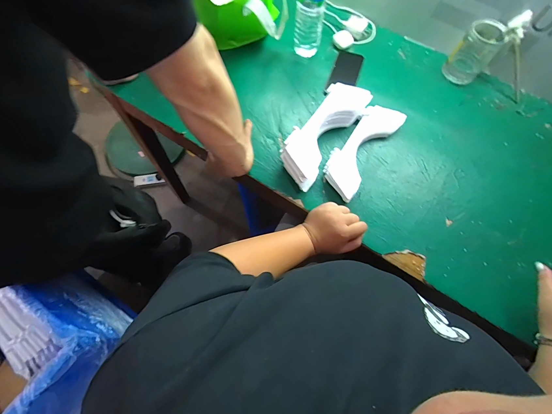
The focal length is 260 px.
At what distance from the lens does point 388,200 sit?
542 millimetres

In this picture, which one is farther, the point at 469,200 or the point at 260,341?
the point at 469,200

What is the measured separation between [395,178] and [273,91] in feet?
1.145

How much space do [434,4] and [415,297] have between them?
735mm

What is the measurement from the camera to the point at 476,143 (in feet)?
1.984

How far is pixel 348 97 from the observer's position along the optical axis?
0.562 metres

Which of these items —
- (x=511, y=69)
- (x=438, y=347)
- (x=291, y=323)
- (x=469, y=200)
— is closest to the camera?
(x=291, y=323)

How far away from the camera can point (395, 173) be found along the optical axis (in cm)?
56.2

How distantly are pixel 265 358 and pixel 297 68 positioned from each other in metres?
0.675

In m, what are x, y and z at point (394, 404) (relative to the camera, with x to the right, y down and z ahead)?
(0.073, 0.122, 0.160)

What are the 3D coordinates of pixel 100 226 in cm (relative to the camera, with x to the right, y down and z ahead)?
(-33.8, 3.7, 49.9)

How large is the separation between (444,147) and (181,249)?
41.51 inches

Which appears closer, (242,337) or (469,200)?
(242,337)

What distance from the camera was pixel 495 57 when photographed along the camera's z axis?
61.8 centimetres

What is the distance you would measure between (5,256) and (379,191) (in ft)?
2.192

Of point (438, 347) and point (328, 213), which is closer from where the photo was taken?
point (438, 347)

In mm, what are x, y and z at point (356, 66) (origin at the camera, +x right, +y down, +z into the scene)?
(208, -363, 669)

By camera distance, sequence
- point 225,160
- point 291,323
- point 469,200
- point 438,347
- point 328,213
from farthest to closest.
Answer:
1. point 469,200
2. point 328,213
3. point 225,160
4. point 438,347
5. point 291,323

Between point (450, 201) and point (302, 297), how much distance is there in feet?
1.540

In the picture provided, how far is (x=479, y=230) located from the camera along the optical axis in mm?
526

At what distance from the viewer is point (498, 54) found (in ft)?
1.988

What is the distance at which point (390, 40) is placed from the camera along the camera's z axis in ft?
2.299

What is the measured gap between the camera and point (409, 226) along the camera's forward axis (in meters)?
0.521
